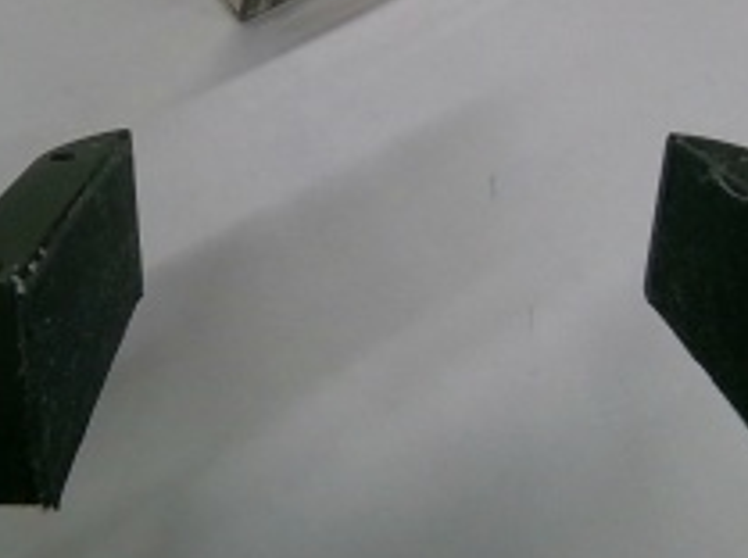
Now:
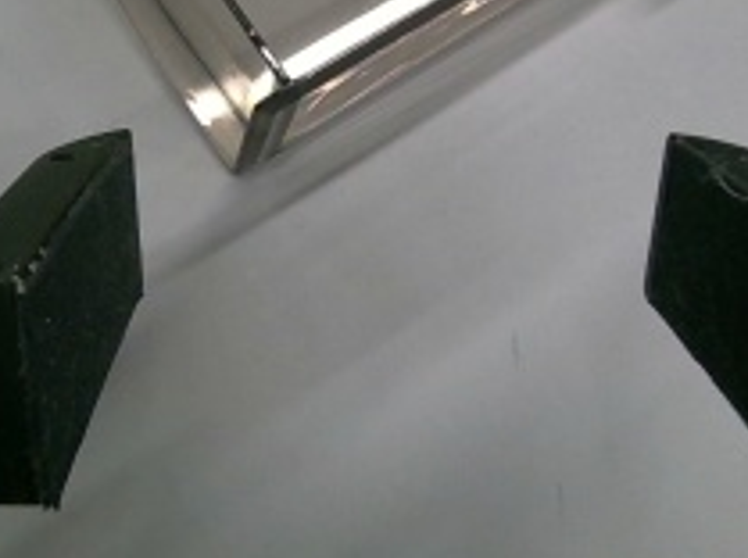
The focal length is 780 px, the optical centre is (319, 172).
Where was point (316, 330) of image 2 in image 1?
[312, 158]
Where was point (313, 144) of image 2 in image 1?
[315, 0]
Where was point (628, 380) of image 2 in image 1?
[603, 221]
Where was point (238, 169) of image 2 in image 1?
[242, 15]
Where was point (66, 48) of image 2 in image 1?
out of view
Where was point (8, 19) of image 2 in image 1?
out of view
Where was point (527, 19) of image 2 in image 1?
out of view
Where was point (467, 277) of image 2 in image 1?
[454, 121]
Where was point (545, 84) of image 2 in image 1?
out of view
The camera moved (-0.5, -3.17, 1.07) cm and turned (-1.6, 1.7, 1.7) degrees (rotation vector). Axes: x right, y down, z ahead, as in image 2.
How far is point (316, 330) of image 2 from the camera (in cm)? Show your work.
Same point in image 1: (312, 158)
Lens distortion: small
With the camera's turn undone = (312, 158) rotated by (1.6, -1.7, -1.7) degrees = (288, 137)
Shift in y = 137 - 330 = -193 px
Pixels from centre = 137 - 172 = -35 px
Depth = (focal length * move down - pixels from centre * move ahead) / shift = (780 * (-3.17) - (-35) * 1.07) / (-193) = (-2472.6 - (-37.45)) / (-193) = -2435.15 / (-193) = 12.6 cm
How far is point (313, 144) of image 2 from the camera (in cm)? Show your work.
Same point in image 1: (315, 0)
Lens distortion: small
With the camera's turn undone = (315, 0) rotated by (1.6, -1.7, -1.7) degrees = (286, -23)
Shift in y = -23 - 144 = -167 px
Pixels from centre = -23 - 172 = -195 px
Depth = (focal length * move down - pixels from centre * move ahead) / shift = (780 * (-3.17) - (-195) * 1.07) / (-167) = (-2472.6 - (-208.65)) / (-167) = -2263.95 / (-167) = 13.6 cm
